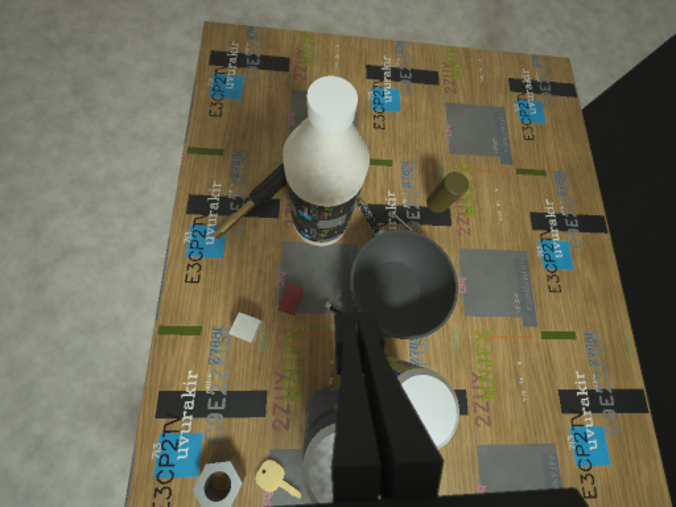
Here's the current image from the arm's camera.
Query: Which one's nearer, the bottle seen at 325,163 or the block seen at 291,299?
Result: The bottle
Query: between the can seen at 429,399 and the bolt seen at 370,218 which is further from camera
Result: The bolt
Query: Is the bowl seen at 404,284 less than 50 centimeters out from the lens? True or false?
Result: True
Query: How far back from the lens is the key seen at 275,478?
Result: 29.3 centimeters
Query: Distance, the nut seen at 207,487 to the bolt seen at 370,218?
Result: 32.3 centimeters
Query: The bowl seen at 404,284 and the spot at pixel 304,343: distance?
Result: 13.6 centimeters
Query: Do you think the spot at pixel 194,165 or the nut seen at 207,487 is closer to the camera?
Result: The nut seen at 207,487
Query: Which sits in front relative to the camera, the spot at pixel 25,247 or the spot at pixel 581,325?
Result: The spot at pixel 581,325
